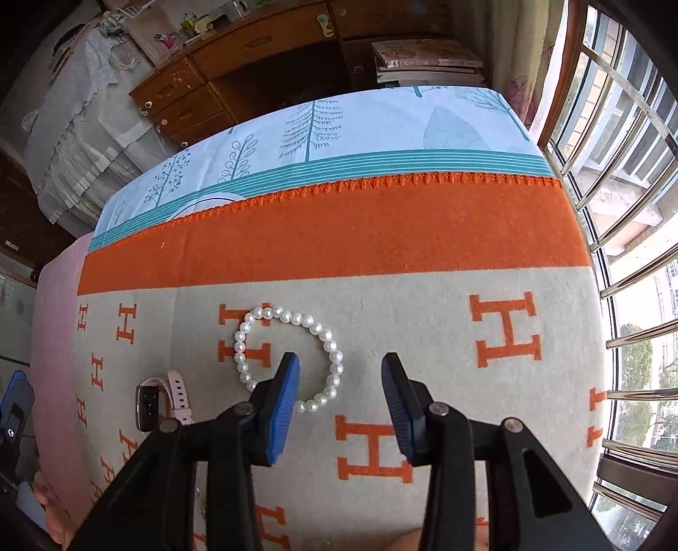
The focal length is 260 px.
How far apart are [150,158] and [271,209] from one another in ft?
3.959

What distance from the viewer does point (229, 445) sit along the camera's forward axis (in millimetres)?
59

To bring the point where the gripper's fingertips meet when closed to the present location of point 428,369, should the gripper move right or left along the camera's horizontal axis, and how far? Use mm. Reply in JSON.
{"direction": "right", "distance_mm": 50}

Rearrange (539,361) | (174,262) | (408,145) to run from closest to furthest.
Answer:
(539,361) < (408,145) < (174,262)

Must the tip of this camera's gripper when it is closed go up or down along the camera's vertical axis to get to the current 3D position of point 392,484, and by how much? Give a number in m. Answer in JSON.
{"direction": "down", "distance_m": 0.080}

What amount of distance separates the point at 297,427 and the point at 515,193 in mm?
226

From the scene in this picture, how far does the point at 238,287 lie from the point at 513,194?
22.0 centimetres

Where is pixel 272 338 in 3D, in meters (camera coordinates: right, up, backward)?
(-0.045, -0.031, -0.167)

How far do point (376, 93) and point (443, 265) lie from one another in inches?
8.31

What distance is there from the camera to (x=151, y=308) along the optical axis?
0.206m

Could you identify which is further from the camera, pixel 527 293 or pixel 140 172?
pixel 140 172

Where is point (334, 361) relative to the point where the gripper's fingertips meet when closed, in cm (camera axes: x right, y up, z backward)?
(-0.4, -0.5, -2.2)

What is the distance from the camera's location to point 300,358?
15.9 centimetres

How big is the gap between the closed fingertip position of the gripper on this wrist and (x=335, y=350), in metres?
0.024

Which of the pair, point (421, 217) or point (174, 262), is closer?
point (421, 217)

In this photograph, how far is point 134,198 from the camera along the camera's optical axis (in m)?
0.286

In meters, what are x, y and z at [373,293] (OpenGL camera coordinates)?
(0.021, -0.001, -0.159)

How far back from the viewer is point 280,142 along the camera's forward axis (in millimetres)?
225

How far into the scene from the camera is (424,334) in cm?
14.5

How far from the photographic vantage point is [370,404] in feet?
0.462

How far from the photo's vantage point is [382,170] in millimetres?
185

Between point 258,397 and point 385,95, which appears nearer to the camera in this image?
point 258,397

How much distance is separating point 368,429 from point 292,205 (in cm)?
16.8

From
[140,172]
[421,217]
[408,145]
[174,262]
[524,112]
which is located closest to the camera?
[421,217]

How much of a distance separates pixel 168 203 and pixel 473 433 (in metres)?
0.344

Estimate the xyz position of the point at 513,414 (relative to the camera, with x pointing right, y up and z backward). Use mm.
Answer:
(104, -74, -117)

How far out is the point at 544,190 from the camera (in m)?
0.147
